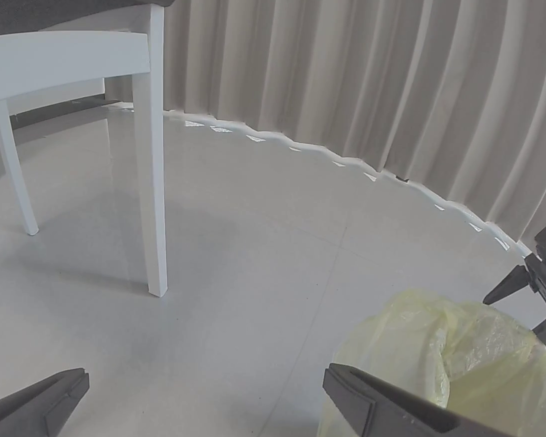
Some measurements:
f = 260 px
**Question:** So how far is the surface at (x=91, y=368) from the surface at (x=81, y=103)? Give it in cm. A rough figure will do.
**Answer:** Best guess: 186cm.

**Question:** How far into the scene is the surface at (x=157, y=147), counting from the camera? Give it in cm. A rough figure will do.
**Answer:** Roughly 28cm.

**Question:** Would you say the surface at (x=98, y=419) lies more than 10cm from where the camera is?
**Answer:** Yes

